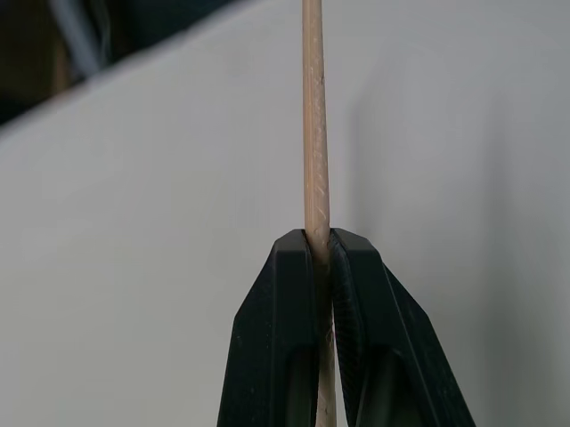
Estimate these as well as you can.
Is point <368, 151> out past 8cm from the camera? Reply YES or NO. YES.
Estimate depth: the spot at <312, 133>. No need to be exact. Depth: 10cm.
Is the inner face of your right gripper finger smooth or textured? It looks textured, with fine ridges along it.
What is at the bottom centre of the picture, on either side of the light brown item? Your black gripper fingers
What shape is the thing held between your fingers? Long, thin and straight
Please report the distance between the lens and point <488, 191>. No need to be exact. 18cm, roughly.
